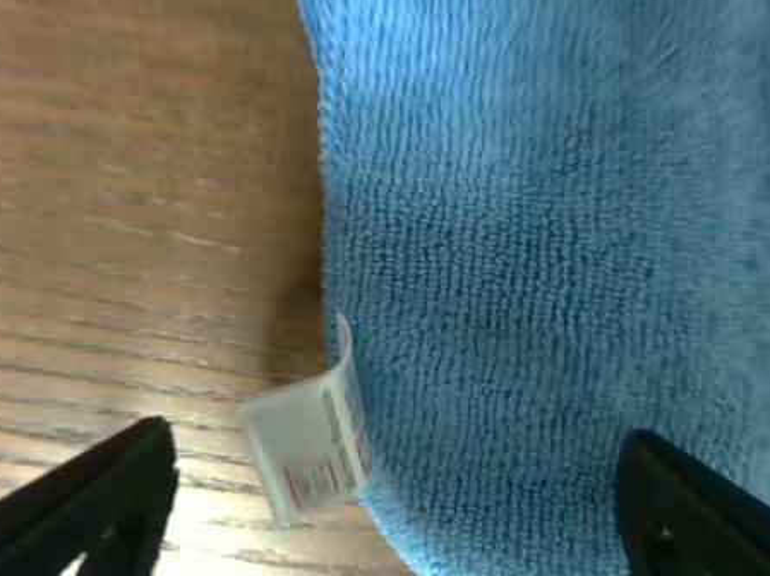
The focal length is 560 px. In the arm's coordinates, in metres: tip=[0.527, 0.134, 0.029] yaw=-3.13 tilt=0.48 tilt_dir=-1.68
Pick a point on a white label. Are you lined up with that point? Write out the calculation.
White label: at (306, 419)
Going straight down, the gripper lands at: (386, 429)
Gap right in the picture ≈ -0.016 m
Gap up in the picture ≈ 0.006 m
Picture right, in the arm's axes = (cos(yaw), sin(yaw)) = (cos(-3.13), sin(-3.13)) = (-1.000, -0.012)
Picture up, in the arm's axes = (-sin(yaw), cos(yaw)) = (0.012, -1.000)
Move = gap right · picture right + gap up · picture up = -0.016 · (-1.000, -0.012) + 0.006 · (0.012, -1.000) = (0.016, -0.006) m
New position = tip + move = (0.527, 0.134) + (0.016, -0.006) = (0.543, 0.128) m
Distance to move = √(0.016² + (-0.006)²) = 0.017 m
Lined up (within 0.02 m)? 0.017 < 0.02, so yes
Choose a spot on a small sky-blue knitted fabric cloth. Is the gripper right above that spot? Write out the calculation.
Small sky-blue knitted fabric cloth: at (618, 124)
Going straight down, the gripper lands at: (386, 429)
Gap right in the picture ≈ 0.053 m
Gap up in the picture ≈ 0.069 m
Picture right, in the arm's axes = (cos(yaw), sin(yaw)) = (cos(-3.13), sin(-3.13)) = (-1.000, -0.012)
Picture up, in the arm's axes = (-sin(yaw), cos(yaw)) = (0.012, -1.000)
Move = gap right · picture right + gap up · picture up = 0.053 · (-1.000, -0.012) + 0.069 · (0.012, -1.000) = (-0.052, -0.070) m
New position = tip + move = (0.527, 0.134) + (-0.052, -0.070) = (0.475, 0.064) m
Distance to move = √((-0.052)² + (-0.070)²) = 0.087 m
Lined up (within 0.02 m)? 0.087 ≥ 0.02, so no
